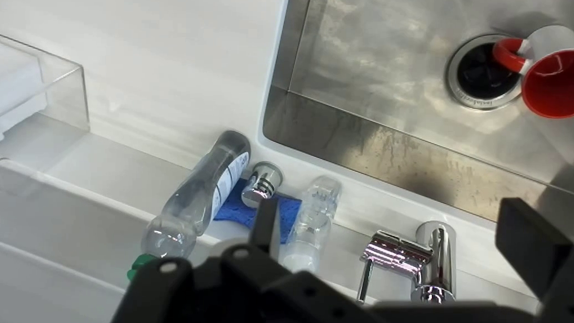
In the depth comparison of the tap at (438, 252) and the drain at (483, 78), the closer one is the tap.
